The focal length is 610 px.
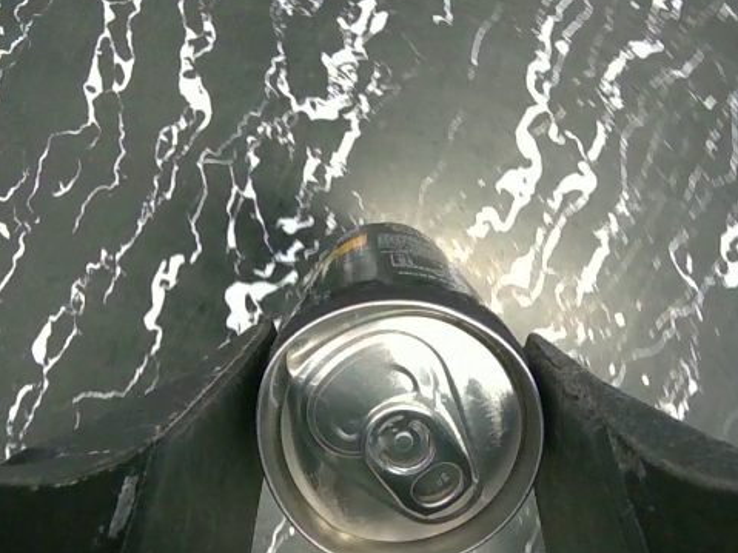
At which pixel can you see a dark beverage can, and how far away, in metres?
[399, 424], 0.111 metres

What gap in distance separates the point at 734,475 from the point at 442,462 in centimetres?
5.9

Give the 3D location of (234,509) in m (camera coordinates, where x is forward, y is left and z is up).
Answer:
(0.115, 0.025, -0.043)

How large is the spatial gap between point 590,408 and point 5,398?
1.358 ft

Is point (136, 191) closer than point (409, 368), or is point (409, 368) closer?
point (409, 368)

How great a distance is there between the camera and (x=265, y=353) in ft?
0.438

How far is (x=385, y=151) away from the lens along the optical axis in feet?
1.310

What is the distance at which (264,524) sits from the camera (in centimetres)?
41.7

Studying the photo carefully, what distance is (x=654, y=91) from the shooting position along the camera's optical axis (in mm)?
404

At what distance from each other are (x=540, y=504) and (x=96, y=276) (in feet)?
1.141

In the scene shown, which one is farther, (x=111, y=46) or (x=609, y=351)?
(x=609, y=351)

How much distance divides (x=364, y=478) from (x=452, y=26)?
35.0 cm

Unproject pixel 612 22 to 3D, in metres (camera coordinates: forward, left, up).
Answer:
(0.398, -0.167, 0.174)

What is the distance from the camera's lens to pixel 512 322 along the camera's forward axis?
413 mm

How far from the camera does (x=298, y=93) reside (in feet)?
1.292

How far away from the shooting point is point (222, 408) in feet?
0.348

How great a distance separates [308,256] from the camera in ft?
1.322
